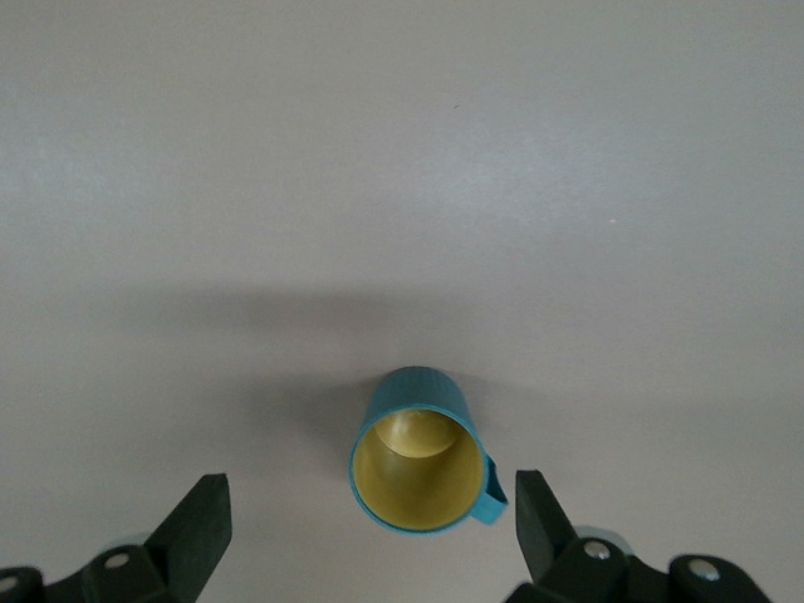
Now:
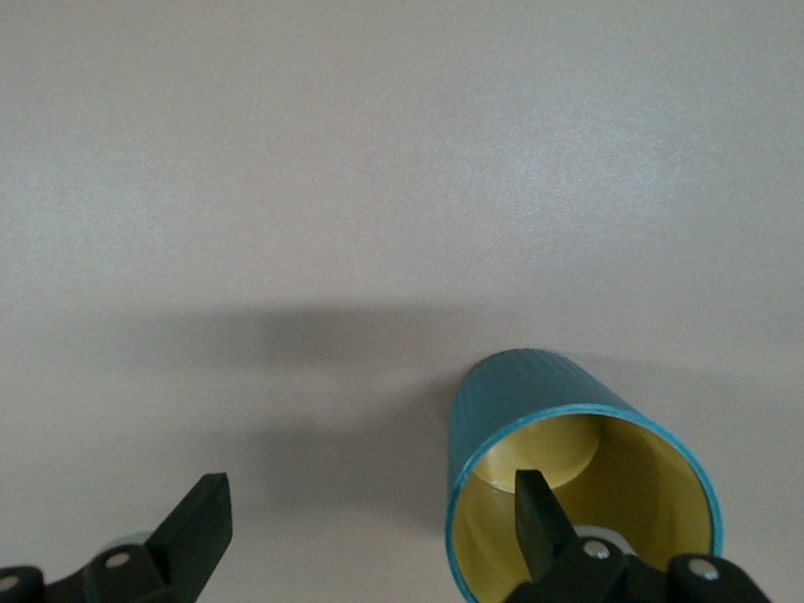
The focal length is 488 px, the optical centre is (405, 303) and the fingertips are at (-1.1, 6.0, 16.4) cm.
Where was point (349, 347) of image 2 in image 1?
[306, 329]
